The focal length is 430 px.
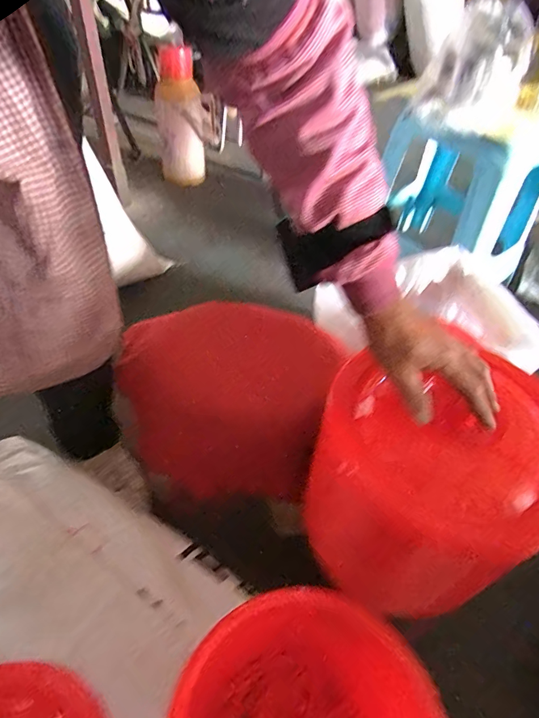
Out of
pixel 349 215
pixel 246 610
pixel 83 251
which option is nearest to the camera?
pixel 349 215

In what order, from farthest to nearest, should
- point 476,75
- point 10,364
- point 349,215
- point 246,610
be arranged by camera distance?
1. point 476,75
2. point 10,364
3. point 246,610
4. point 349,215

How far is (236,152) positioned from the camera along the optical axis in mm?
1963

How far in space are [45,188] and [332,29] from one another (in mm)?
300

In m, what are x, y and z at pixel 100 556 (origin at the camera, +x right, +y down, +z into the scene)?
(-0.225, 0.263, 0.579)

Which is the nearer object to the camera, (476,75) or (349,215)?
(349,215)

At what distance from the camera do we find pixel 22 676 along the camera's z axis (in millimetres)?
492

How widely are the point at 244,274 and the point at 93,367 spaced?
42.63 inches

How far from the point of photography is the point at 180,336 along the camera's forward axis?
2.467 ft

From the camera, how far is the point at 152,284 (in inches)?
47.29

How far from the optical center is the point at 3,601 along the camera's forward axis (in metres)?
0.533

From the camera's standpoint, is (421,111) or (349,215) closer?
(349,215)

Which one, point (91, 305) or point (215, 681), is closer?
point (215, 681)

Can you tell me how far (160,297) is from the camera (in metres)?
1.204

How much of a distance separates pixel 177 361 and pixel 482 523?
511 millimetres

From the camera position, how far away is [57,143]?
1.451ft

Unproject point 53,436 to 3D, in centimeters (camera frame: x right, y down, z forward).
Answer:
(-37.0, 13.3, 74.2)

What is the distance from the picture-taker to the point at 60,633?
51.5 cm

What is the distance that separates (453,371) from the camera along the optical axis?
39.1cm

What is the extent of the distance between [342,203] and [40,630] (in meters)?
0.581

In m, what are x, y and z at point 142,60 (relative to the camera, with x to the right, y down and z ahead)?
(-0.610, -1.437, 2.090)

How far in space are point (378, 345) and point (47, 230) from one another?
34.9 centimetres

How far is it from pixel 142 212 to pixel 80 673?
1.306 meters
